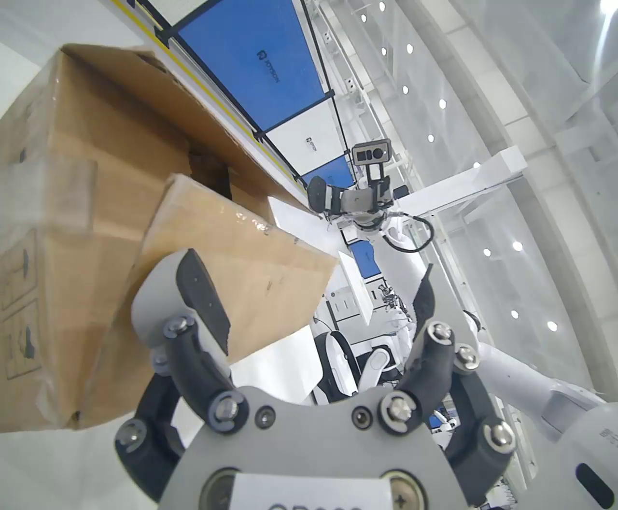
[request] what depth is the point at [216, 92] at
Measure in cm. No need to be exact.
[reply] 230 cm
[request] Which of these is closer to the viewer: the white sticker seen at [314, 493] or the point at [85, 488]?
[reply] the white sticker seen at [314, 493]
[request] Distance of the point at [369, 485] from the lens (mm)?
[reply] 45 mm
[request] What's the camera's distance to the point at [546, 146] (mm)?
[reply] 3877 mm
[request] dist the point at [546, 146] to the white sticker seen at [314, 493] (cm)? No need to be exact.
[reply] 611 cm
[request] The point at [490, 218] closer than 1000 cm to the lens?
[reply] yes
